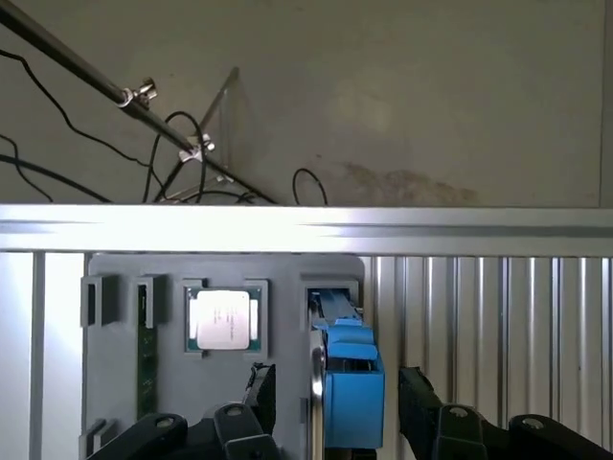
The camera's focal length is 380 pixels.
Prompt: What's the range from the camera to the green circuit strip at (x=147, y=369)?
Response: I'd say 27 cm.

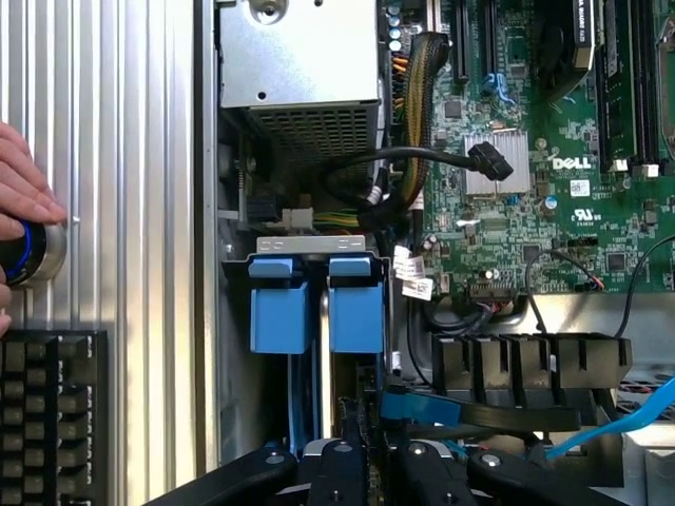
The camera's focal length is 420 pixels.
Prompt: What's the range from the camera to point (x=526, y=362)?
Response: I'd say 22 cm.

